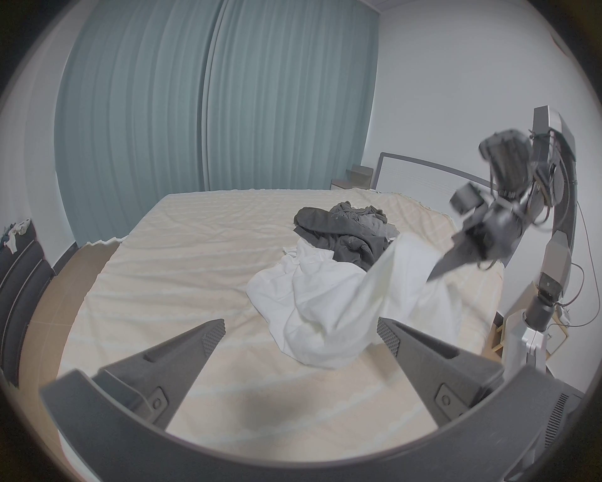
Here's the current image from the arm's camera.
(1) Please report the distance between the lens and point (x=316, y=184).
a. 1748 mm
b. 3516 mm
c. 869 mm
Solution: a. 1748 mm
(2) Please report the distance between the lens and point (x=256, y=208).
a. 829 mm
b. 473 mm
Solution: a. 829 mm
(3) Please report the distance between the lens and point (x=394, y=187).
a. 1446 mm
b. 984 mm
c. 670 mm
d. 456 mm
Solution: a. 1446 mm
